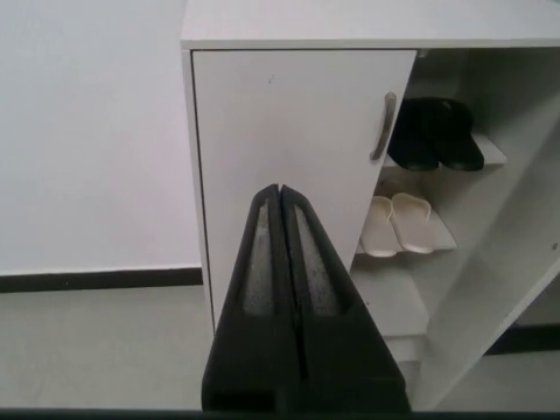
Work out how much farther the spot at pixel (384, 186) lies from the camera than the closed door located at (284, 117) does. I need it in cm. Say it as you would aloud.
Thirty-eight centimetres.
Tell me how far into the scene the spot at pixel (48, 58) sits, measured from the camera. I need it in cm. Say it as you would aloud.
Fifty-seven centimetres.
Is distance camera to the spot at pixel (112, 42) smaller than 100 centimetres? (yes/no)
Yes.
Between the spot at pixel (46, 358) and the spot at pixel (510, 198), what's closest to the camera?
The spot at pixel (510, 198).
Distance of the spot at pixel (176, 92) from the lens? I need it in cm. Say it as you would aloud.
Sixty-three centimetres.
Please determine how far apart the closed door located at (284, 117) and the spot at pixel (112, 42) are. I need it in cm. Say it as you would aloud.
Thirty-four centimetres.
